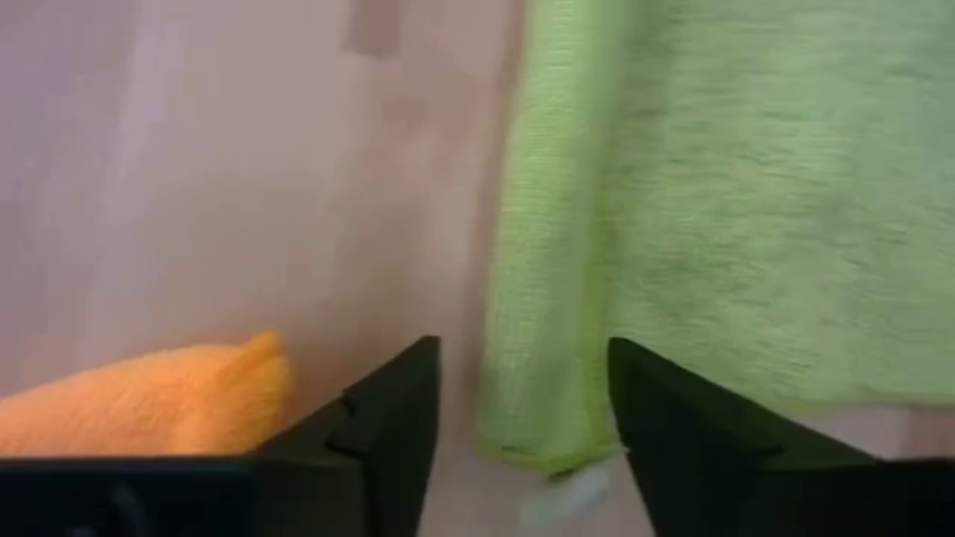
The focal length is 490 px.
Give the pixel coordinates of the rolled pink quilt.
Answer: Not in view
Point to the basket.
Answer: No basket visible
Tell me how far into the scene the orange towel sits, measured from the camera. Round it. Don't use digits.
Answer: Nine centimetres
